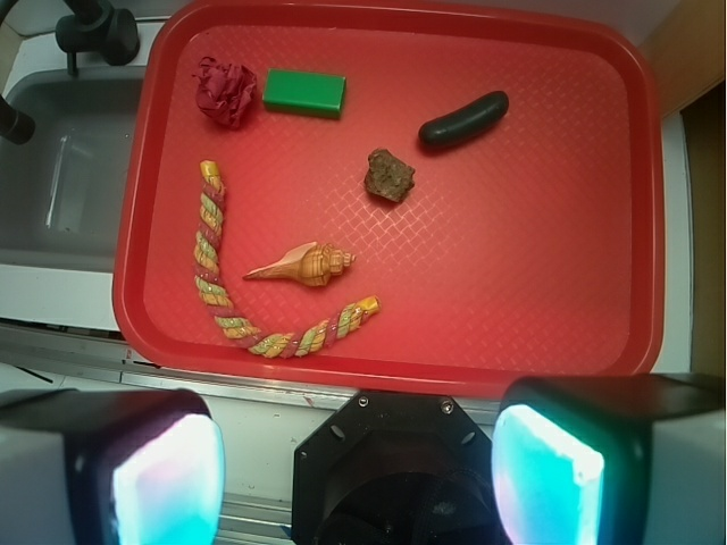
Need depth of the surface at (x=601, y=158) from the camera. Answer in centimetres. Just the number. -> 29.2
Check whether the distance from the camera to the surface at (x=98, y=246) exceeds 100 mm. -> yes
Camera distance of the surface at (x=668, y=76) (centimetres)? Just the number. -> 27.2
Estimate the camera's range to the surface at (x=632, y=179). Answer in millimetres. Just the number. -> 288
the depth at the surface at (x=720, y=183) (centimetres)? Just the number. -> 26.7
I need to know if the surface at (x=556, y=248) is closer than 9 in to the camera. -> no
